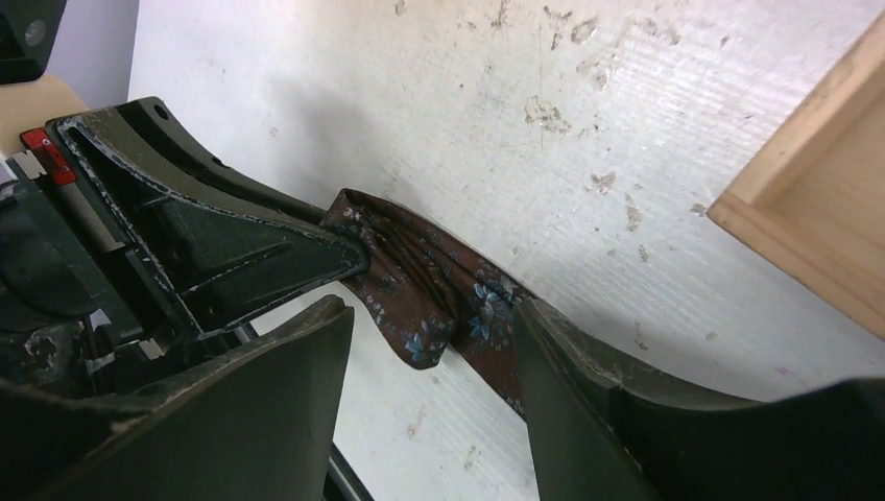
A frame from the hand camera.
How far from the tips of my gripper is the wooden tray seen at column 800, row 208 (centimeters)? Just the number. 11.1
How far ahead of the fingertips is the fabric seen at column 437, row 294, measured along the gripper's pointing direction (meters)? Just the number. 0.030
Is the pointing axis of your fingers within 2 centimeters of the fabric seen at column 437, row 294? No.
